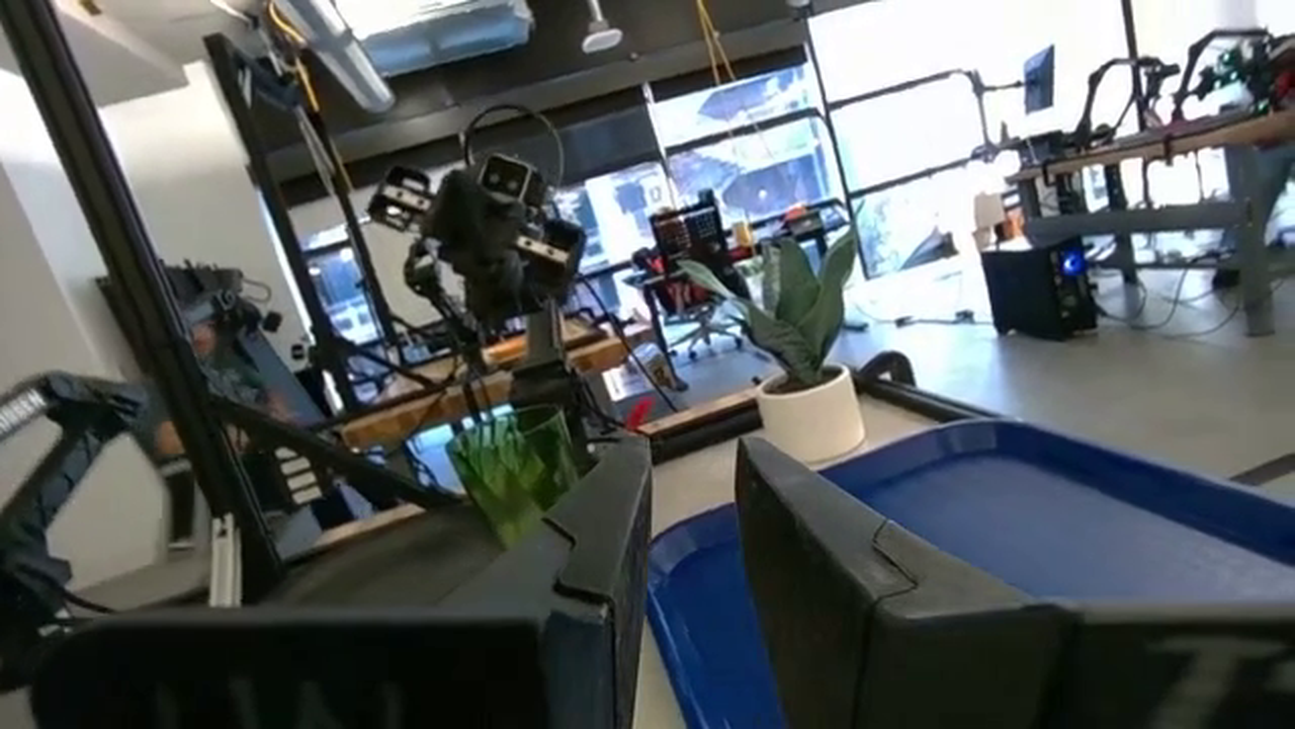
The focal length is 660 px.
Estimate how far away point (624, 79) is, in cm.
479.3
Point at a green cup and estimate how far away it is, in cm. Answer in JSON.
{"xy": [510, 456], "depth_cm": 47.7}
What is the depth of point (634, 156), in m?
4.854
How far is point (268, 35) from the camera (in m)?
3.715
